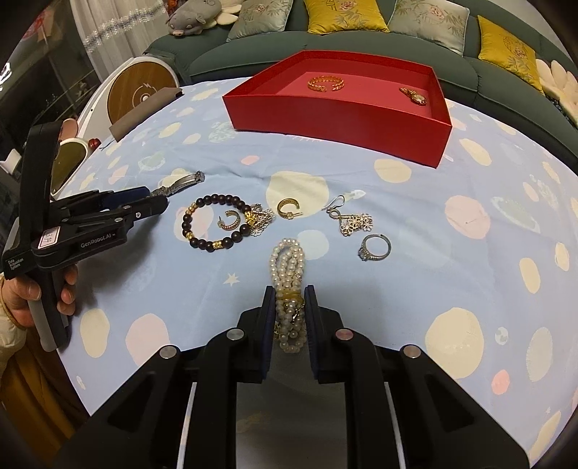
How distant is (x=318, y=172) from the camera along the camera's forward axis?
0.610 ft

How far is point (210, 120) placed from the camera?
29.0 centimetres

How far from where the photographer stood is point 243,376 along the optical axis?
0.206 ft

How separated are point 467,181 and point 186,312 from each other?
0.266 meters

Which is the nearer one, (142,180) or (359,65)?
(142,180)

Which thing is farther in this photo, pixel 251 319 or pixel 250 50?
pixel 250 50

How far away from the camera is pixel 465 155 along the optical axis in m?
0.176

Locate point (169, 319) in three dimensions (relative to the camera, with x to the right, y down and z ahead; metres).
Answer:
(-0.086, 0.062, 0.136)

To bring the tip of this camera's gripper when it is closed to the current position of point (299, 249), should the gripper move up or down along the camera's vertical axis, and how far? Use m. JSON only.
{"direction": "up", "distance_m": 0.026}

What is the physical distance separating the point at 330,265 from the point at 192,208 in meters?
0.131

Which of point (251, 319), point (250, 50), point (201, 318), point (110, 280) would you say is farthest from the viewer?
point (250, 50)

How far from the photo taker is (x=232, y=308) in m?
0.136

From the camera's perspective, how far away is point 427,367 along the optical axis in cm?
5.2

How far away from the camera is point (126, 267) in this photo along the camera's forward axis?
168 mm

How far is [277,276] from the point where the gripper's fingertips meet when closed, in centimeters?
1.5

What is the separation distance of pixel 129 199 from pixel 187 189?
0.226 ft

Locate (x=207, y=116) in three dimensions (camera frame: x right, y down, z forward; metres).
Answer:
(-0.131, -0.189, 0.304)

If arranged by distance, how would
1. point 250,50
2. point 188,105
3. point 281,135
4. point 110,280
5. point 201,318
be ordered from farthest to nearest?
point 250,50, point 188,105, point 281,135, point 110,280, point 201,318

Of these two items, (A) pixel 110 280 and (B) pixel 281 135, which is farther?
(B) pixel 281 135

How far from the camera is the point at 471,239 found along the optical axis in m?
0.129

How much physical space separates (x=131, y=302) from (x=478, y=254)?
11.04 inches

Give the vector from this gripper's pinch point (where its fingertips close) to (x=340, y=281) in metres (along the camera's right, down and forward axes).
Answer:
(0.031, -0.007, 0.005)

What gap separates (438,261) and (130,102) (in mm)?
1285

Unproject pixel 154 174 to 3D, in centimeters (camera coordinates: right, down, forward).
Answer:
(-17.2, -7.6, 23.9)

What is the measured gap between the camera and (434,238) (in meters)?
0.137

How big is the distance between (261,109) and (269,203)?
113 millimetres

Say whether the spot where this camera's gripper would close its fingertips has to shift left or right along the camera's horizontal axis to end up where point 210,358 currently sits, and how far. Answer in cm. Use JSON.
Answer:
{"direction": "left", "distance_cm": 2.7}
